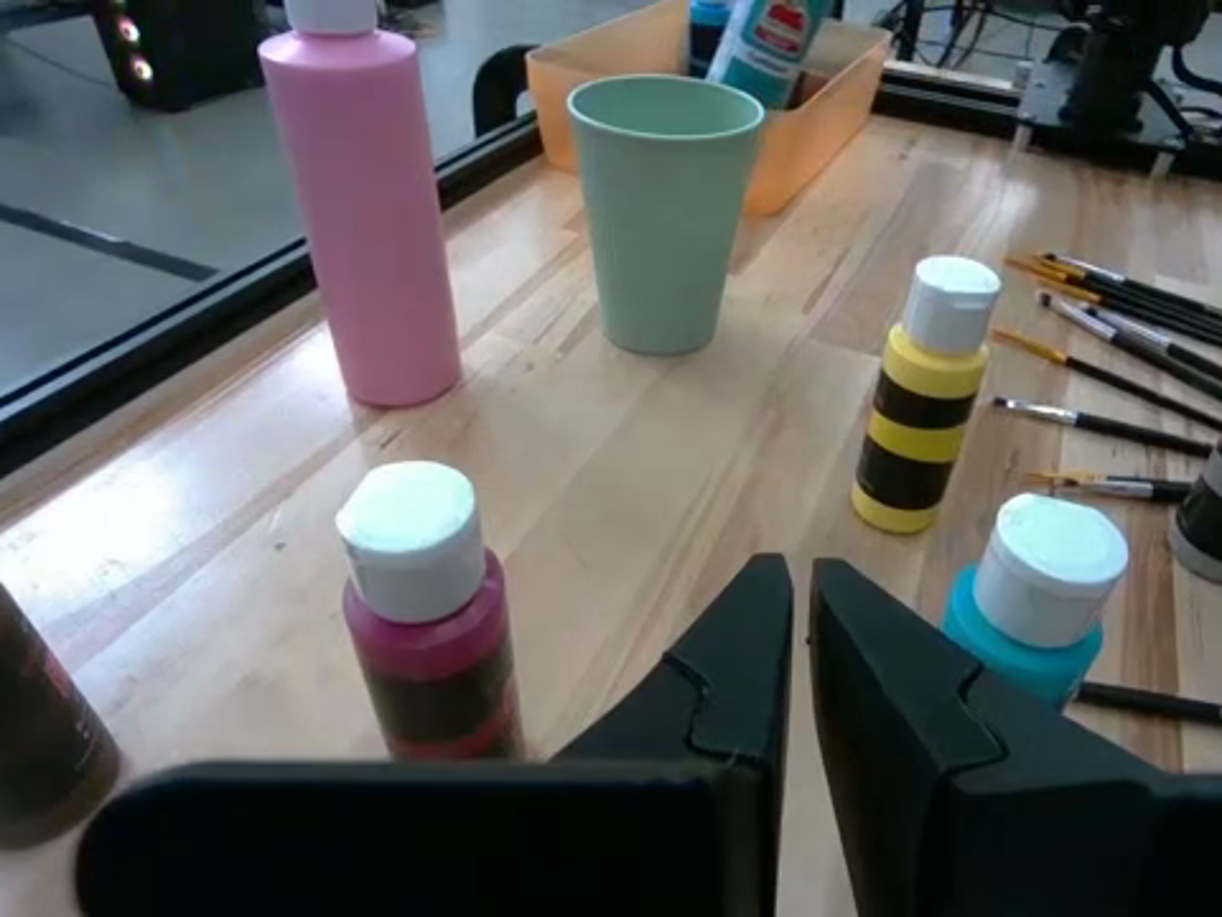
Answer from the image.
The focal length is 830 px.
the yellow-and-black banded bottle at [927, 390] long side = 10.1 centimetres
the pink paint bottle at [339, 64]–the yellow-and-black banded bottle at [927, 390] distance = 21.8 centimetres
camera proximity the brown bottle at [11, 747] vs the pink paint bottle at [339, 64] = the brown bottle
the yellow-and-black banded bottle at [927, 390] physical width = 3.2 centimetres
the light green cup longest dimension = 12.5 centimetres
